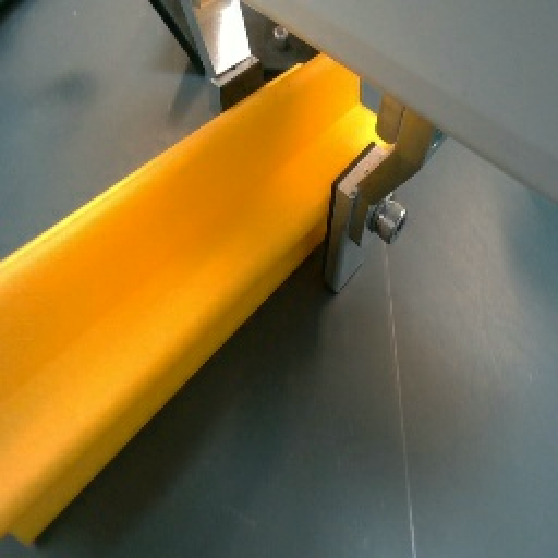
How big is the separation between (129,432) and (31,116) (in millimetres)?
161

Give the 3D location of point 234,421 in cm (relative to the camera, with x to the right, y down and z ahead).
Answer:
(-1.3, 3.5, 11.1)

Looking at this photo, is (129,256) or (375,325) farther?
(375,325)

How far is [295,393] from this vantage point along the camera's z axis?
11.6 cm

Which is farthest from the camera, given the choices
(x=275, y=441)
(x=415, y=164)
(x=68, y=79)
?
(x=68, y=79)

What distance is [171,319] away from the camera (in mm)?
95

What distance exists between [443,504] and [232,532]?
0.206 ft

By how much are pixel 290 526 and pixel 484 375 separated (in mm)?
79

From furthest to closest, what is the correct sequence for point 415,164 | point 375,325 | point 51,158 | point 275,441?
point 51,158, point 375,325, point 275,441, point 415,164

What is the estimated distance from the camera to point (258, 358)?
0.121 metres

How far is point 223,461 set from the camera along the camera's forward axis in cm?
10.5

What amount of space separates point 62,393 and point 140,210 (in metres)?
0.042

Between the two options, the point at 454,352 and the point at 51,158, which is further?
the point at 51,158

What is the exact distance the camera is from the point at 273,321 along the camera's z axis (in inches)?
5.06

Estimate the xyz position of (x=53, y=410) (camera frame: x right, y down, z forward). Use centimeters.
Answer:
(-5.4, 2.4, 8.3)

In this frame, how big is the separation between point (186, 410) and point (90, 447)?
0.032 metres

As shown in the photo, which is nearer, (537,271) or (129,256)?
(129,256)

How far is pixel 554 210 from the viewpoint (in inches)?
6.29

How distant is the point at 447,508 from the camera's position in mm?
100

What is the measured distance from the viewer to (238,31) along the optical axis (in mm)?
127

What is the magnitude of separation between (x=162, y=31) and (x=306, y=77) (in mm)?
155

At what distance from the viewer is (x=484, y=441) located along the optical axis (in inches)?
4.31

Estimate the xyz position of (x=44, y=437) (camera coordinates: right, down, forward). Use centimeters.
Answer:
(-5.5, 2.8, 8.1)
